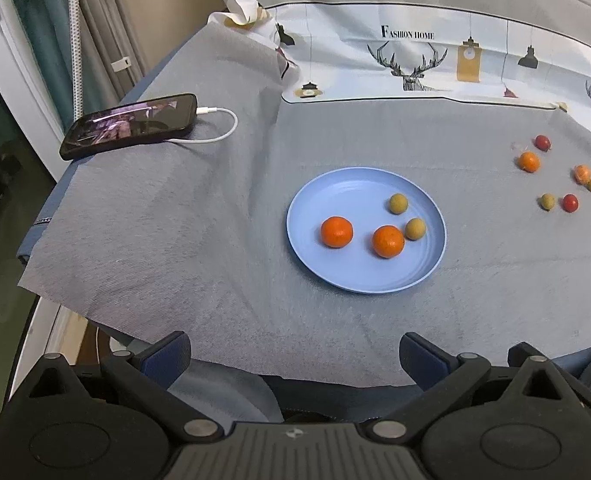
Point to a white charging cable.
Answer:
(208,110)

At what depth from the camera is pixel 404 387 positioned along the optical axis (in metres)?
0.292

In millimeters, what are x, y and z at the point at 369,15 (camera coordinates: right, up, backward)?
(157, 490, -560)

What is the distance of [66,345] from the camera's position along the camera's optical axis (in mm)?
817

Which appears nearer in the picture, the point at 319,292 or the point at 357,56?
the point at 319,292

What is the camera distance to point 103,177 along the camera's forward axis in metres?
0.265

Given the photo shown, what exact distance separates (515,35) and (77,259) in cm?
90.1

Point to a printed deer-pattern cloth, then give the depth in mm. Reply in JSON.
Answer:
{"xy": [436, 64], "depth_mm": 620}

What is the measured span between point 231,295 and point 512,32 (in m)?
0.812

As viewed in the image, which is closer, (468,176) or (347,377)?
(347,377)

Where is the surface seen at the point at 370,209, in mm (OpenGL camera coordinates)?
(99, 41, -420)

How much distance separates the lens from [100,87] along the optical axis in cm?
70.1

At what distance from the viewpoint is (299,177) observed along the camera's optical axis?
469 mm

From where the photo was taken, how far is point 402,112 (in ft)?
1.862

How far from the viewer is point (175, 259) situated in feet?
0.854

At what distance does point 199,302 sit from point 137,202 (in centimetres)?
10.5

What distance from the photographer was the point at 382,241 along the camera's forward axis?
0.361 meters

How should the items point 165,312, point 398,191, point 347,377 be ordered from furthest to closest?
point 398,191 > point 347,377 > point 165,312

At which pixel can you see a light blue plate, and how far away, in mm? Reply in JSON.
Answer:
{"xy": [350, 277], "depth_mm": 362}

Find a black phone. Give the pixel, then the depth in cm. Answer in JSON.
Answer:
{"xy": [131, 125], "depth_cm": 30.3}

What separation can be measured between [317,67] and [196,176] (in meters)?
0.494
